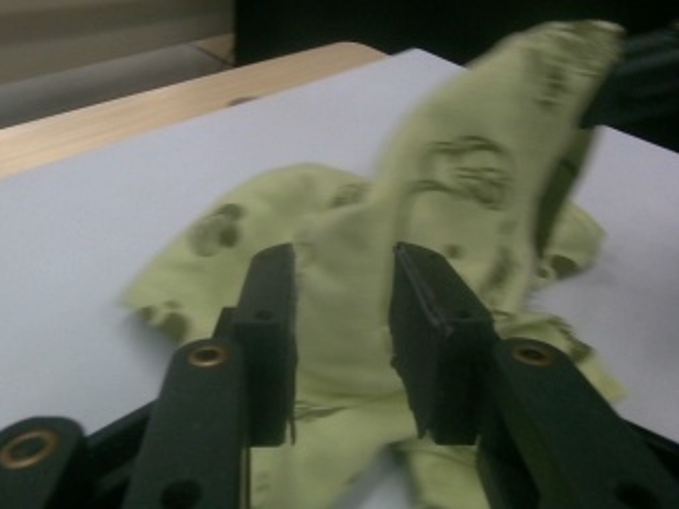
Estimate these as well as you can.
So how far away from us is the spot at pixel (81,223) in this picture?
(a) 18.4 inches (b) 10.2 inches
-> (b) 10.2 inches
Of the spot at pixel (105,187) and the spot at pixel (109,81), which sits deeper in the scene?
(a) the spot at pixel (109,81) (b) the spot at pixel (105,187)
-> (a) the spot at pixel (109,81)
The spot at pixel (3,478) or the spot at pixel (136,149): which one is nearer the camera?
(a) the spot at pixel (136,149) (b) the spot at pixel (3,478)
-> (b) the spot at pixel (3,478)
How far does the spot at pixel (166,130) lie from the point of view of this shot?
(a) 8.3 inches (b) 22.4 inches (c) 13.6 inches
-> (c) 13.6 inches
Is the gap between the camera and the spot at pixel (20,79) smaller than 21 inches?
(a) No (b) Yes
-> (a) No
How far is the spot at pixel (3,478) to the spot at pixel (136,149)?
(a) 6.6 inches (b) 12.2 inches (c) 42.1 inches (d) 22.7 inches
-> (b) 12.2 inches
